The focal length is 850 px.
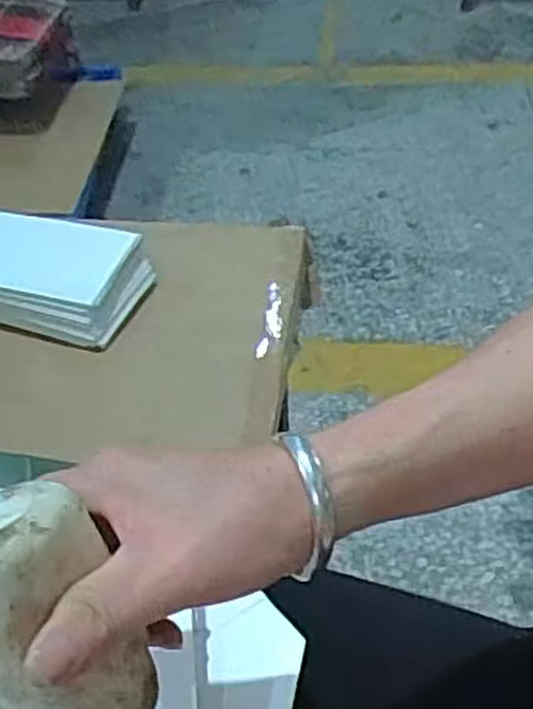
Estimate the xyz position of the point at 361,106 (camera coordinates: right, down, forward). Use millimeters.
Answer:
(261, -689, 2515)

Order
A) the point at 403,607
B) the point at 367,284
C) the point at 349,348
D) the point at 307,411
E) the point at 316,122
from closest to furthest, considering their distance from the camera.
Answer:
the point at 403,607
the point at 307,411
the point at 349,348
the point at 367,284
the point at 316,122

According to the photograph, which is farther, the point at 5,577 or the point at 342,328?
the point at 342,328

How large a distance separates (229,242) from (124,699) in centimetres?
48.5

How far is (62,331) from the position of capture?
1.977 ft

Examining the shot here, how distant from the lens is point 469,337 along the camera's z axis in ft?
5.927

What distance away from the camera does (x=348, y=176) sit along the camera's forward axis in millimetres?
2260

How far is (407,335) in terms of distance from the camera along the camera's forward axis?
5.881ft

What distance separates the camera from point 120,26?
2723 mm

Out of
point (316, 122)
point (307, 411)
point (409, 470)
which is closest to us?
point (409, 470)

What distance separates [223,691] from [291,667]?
0.115 ft

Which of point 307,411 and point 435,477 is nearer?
point 435,477

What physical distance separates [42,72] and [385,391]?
1023 millimetres

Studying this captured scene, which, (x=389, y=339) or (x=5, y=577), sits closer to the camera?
(x=5, y=577)

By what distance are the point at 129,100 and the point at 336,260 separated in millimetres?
713

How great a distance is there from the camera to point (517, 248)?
2.093 metres

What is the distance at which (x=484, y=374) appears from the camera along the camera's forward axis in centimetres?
32.7

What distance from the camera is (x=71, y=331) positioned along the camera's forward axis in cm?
60.0

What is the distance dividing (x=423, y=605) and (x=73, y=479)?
0.277 m

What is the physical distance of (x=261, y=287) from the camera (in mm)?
695

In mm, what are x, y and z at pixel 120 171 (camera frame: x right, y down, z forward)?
(-354, -438, 2087)

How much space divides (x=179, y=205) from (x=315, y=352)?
0.615m

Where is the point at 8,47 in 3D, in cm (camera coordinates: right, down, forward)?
(-54.0, -63.7, 181.6)
